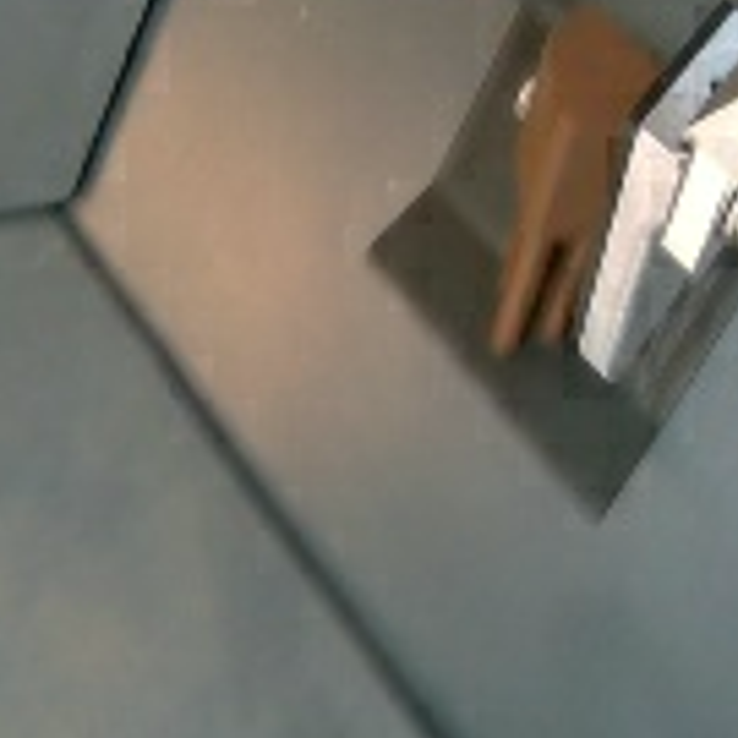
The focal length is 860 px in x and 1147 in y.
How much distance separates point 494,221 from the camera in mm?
350

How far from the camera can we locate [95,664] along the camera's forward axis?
391 millimetres

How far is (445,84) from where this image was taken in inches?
14.21

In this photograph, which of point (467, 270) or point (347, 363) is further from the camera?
point (347, 363)

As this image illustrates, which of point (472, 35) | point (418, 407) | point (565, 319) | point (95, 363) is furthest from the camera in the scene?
point (95, 363)

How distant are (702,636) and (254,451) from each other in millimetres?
213

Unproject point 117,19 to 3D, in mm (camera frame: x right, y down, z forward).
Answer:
(-129, -135, 427)

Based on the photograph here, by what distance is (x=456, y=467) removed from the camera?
0.377 meters

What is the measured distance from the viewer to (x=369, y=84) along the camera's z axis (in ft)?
1.241

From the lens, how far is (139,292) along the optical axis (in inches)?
17.93

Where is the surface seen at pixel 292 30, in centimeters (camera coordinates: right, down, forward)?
(-3.6, -12.0, 39.5)

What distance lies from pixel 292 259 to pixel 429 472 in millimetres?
100

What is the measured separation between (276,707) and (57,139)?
0.813 ft

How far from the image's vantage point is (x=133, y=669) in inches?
15.41

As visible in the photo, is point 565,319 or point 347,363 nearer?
point 565,319

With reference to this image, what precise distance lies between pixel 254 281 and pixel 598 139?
0.212 m

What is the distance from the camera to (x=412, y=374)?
383 millimetres

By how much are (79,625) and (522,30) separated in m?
0.278

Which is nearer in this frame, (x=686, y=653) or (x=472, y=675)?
(x=686, y=653)

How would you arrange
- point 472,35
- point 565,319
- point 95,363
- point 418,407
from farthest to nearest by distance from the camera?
point 95,363 > point 418,407 > point 472,35 > point 565,319

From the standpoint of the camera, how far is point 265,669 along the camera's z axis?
393mm

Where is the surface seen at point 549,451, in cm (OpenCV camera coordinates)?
(6.7, 2.2, 31.8)

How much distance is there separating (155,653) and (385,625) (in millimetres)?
104
